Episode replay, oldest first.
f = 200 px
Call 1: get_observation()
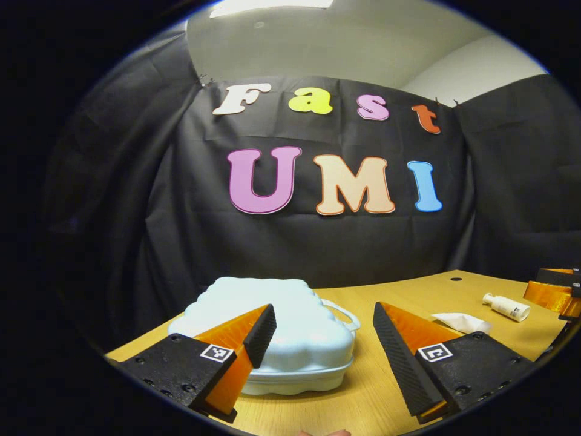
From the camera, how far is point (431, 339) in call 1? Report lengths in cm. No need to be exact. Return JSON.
{"result_cm": 6}

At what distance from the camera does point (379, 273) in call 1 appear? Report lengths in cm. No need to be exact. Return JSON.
{"result_cm": 74}

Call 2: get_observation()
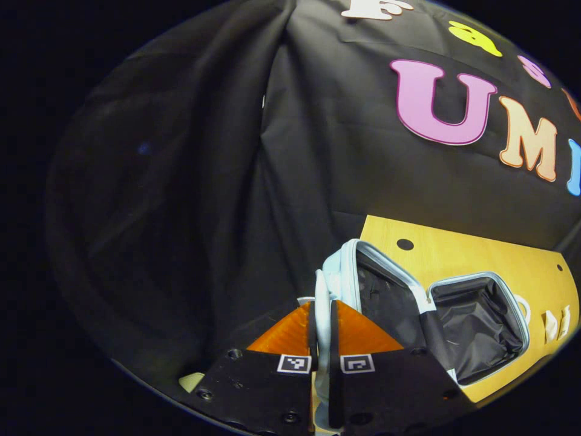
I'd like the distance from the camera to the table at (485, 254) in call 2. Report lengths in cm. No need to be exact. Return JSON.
{"result_cm": 39}

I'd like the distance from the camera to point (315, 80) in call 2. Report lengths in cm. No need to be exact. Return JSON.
{"result_cm": 46}

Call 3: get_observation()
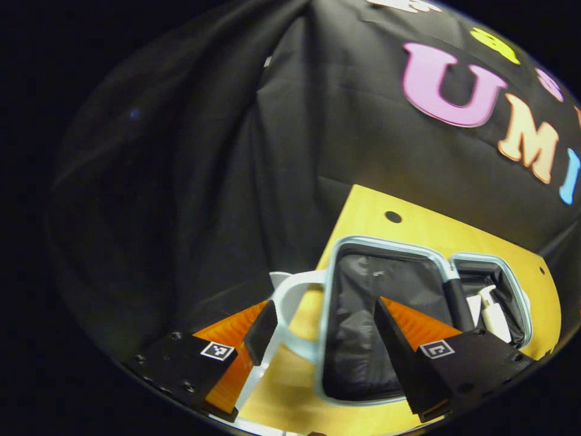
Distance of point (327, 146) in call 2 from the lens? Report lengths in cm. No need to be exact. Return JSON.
{"result_cm": 58}

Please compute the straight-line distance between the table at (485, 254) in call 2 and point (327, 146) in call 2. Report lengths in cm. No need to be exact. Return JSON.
{"result_cm": 69}

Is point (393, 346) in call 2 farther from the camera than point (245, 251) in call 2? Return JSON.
{"result": false}

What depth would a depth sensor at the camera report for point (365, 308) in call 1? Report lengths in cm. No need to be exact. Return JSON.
{"result_cm": 49}

